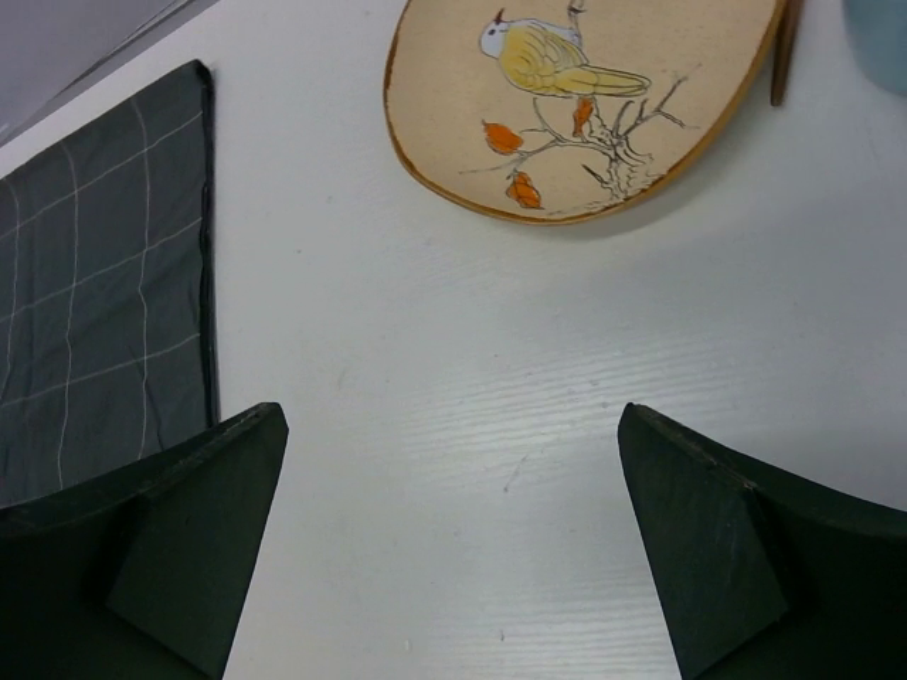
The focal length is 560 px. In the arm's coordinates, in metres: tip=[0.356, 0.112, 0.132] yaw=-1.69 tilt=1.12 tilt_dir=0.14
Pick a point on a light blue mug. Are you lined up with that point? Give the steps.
Light blue mug: pixel (876, 21)
Where the gripper would land if lowered vertically: (580, 430)
Gap right in the image ≈ 0.132 m
Gap up in the image ≈ 0.163 m
Image right, in the arm's axes = (cos(yaw), sin(yaw)) = (cos(-1.69), sin(-1.69)) = (-0.119, -0.993)
Image up, in the arm's axes = (-sin(yaw), cos(yaw)) = (0.993, -0.119)
Move = gap right · image right + gap up · image up = 0.132 · (-0.119, -0.993) + 0.163 · (0.993, -0.119) = (0.146, -0.150) m
Goal = tip + move = (0.356, 0.112) + (0.146, -0.150) = (0.502, -0.038) m
Distance to move = √(0.146² + (-0.150)²) = 0.209 m
Lined up (within 0.02 m)? 0.209 ≥ 0.02, so no
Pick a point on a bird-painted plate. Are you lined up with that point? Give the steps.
Bird-painted plate: pixel (549, 112)
Where the gripper would land if lowered vertically: (580, 430)
Gap right in the image ≈ -0.005 m
Gap up in the image ≈ 0.161 m
Image right, in the arm's axes = (cos(yaw), sin(yaw)) = (cos(-1.69), sin(-1.69)) = (-0.119, -0.993)
Image up, in the arm's axes = (-sin(yaw), cos(yaw)) = (0.993, -0.119)
Move = gap right · image right + gap up · image up = -0.005 · (-0.119, -0.993) + 0.161 · (0.993, -0.119) = (0.160, -0.014) m
Goal = tip + move = (0.356, 0.112) + (0.160, -0.014) = (0.516, 0.098) m
Distance to move = √(0.160² + (-0.014)²) = 0.161 m
Lined up (within 0.02 m)? 0.161 ≥ 0.02, so no
